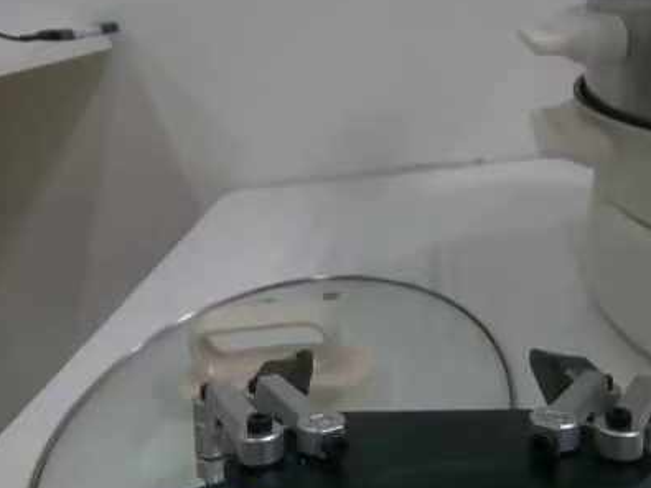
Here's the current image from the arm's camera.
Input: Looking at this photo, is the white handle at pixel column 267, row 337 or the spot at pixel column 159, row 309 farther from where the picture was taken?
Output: the spot at pixel column 159, row 309
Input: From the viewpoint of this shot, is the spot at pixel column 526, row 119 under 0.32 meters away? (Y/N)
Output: N
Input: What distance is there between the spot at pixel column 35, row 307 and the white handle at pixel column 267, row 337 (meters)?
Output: 0.687 meters
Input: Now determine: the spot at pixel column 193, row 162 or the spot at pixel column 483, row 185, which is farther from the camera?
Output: the spot at pixel column 193, row 162
